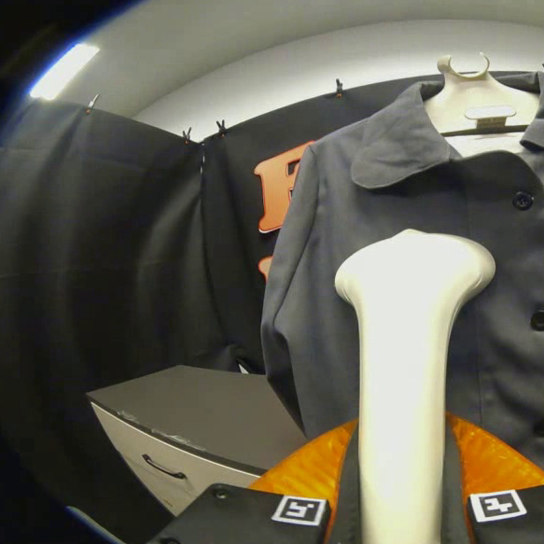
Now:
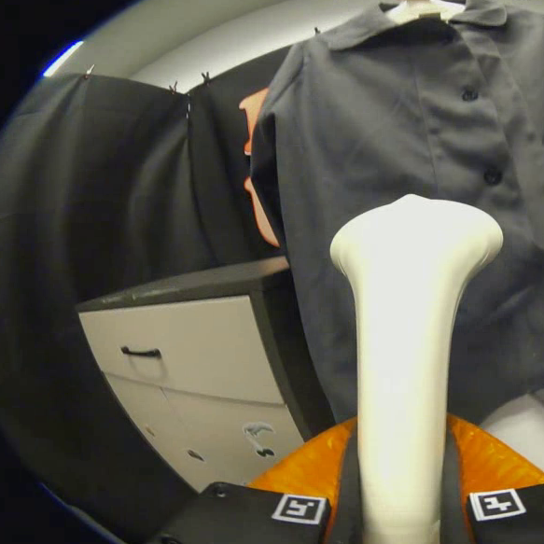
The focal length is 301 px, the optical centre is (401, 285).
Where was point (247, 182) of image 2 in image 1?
[263, 263]
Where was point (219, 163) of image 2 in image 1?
[233, 233]
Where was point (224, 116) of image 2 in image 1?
[238, 179]
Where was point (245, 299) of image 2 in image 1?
hidden
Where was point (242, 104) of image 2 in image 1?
[257, 168]
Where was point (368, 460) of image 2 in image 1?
on the gripper
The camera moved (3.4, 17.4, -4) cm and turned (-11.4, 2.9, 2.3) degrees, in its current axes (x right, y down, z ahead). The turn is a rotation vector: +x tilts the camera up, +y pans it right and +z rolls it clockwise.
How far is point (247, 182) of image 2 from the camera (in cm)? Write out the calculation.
In image 1: (263, 263)
Lens distortion: too large to triangulate
Depth by eye ~ 98.7 cm
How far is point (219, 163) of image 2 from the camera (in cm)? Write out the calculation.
In image 1: (233, 233)
Lens distortion: too large to triangulate
Depth by eye ~ 96.2 cm
